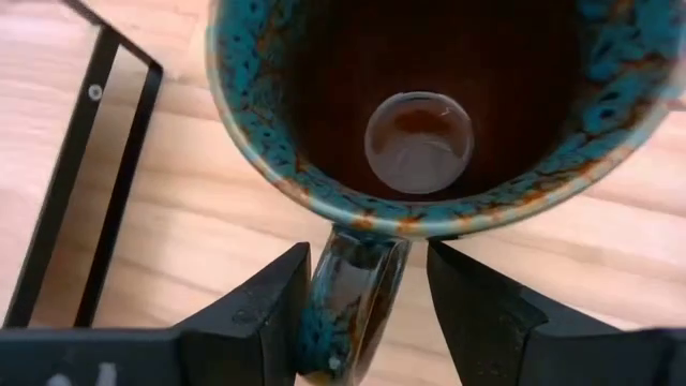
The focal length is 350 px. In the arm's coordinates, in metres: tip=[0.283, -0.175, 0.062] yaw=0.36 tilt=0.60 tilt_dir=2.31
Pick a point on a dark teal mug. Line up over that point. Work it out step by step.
Dark teal mug: at (430, 128)
Where the gripper would land: (375, 254)
Offset right in the picture ≈ 0.019 m
Offset up in the picture ≈ 0.055 m
Picture right, in the arm's axes = (cos(yaw), sin(yaw)) = (cos(0.36), sin(0.36)) = (0.936, 0.352)
Picture up, in the arm's axes = (-sin(yaw), cos(yaw)) = (-0.352, 0.936)
Move = offset right × picture right + offset up × picture up = 0.019 × (0.936, 0.352) + 0.055 × (-0.352, 0.936) = (-0.002, 0.058) m
Target = tip + move = (0.283, -0.175) + (-0.002, 0.058) = (0.281, -0.117) m
Length of the move = √((-0.002)² + 0.058²) = 0.058 m
Lined up before the move (within 0.02 m)? 0.058 ≥ 0.02, so no
